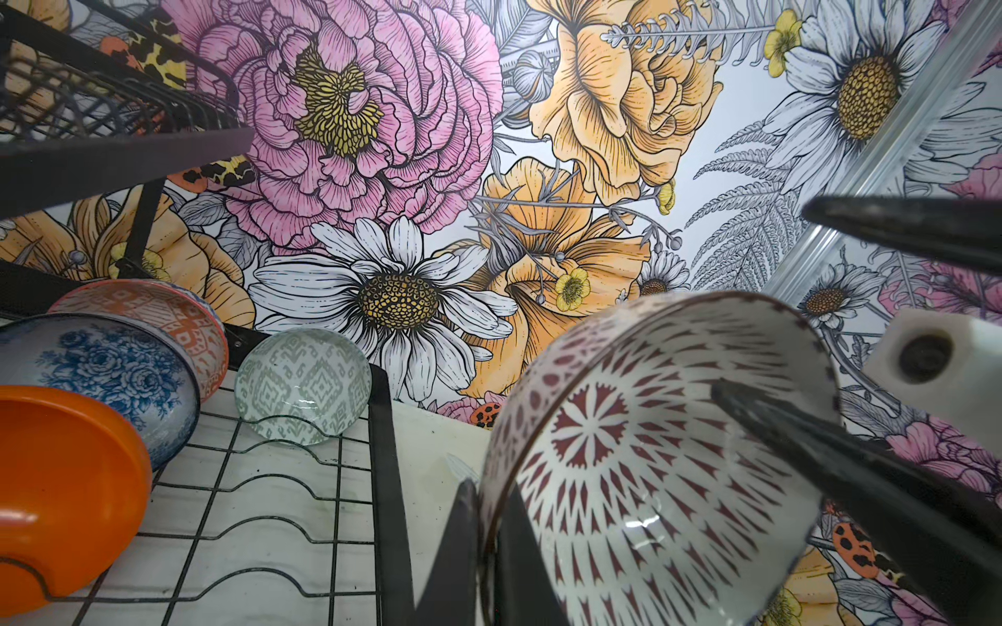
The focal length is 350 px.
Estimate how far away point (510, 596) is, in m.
0.06
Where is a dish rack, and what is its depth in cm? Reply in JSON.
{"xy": [273, 536], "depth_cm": 25.8}
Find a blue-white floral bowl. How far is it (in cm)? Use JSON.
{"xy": [102, 357], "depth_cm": 25.2}
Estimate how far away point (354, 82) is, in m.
0.38
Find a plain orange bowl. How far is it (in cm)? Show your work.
Pixel: (74, 457)
Edges: (75, 394), (75, 591)
Apparent size = 591 - 394 = 197 px
Actual size ~ 9.9 cm
Distance = focal length * actual size / apparent size = 350 * 9.9 / 197 = 17.6 cm
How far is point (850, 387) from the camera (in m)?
0.50
